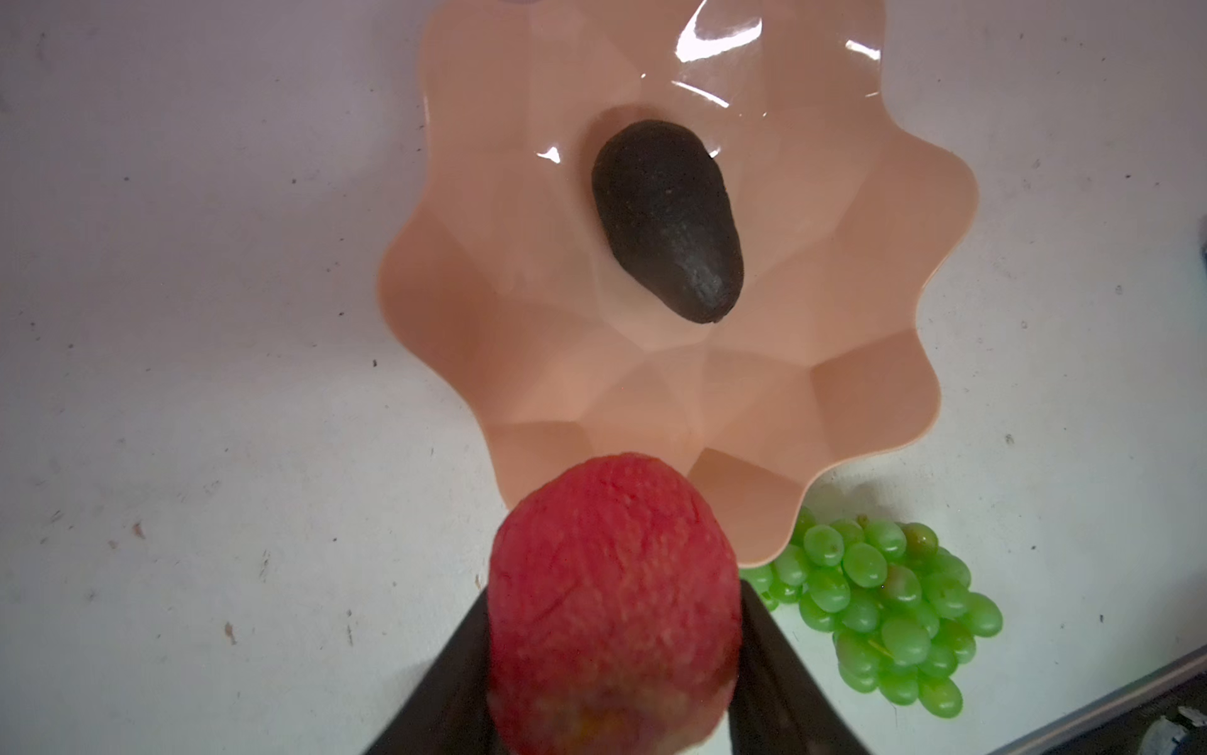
Question: vertically in the picture, does the fruit bowl seen at 798,386 go down or up to reach the dark pebbly avocado seen at 655,177?
[A] down
[B] up
Answer: B

Question: Compared with 10 cm, is the dark pebbly avocado seen at 655,177 wider?
[A] Yes
[B] No
Answer: B

Question: Camera stays still; the fruit bowl seen at 798,386 moves. Right or left to be horizontally centred?
[A] right
[B] left
Answer: B

